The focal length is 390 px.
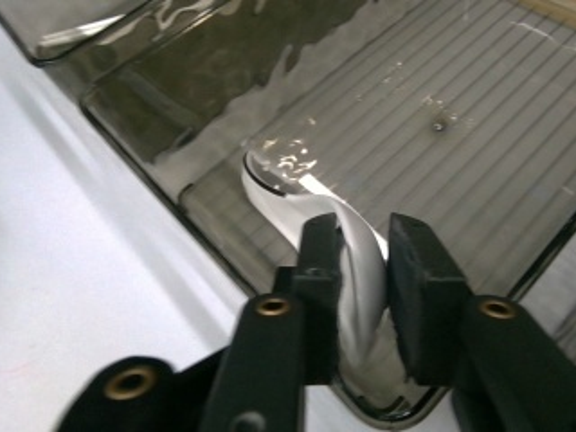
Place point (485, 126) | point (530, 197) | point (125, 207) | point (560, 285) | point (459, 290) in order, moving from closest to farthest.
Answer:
1. point (459, 290)
2. point (560, 285)
3. point (530, 197)
4. point (485, 126)
5. point (125, 207)

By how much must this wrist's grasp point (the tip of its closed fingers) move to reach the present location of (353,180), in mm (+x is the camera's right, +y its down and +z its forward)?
(15, -24, 87)

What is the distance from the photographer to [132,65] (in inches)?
7.12

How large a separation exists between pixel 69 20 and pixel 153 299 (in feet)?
0.724

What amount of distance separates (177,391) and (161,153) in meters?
0.183

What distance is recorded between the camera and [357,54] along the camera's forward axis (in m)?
0.239

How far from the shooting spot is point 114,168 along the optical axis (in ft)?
0.763

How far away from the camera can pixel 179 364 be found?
0.567 feet

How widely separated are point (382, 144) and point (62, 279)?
177mm

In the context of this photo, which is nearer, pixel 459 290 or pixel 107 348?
pixel 459 290

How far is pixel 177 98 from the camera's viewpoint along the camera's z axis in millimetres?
206

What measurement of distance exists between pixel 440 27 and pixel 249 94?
127 millimetres

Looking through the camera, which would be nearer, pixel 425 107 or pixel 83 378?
pixel 83 378

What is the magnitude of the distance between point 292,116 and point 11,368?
0.184m

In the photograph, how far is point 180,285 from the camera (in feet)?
0.625

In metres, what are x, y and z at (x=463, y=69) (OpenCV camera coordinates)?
(0.102, -0.085, 0.218)

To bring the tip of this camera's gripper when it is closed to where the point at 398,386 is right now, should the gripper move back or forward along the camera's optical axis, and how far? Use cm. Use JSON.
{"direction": "forward", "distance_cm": 3.8}

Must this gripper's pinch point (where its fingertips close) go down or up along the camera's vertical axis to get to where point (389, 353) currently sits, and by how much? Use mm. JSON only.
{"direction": "down", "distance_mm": 50}

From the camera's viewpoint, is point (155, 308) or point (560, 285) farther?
point (155, 308)

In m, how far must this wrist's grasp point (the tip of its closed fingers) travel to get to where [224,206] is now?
0.108

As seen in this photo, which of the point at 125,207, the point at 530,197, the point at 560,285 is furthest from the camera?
the point at 125,207

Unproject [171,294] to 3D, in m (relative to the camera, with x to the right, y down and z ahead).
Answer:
(-0.054, 0.037, 0.189)

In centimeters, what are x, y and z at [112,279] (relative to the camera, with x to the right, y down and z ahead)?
(-8.5, 3.1, 19.9)

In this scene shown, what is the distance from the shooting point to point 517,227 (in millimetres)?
169

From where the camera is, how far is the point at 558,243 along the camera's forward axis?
0.161 m

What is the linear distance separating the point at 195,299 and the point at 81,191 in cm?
10.0

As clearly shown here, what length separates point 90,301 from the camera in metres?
0.197
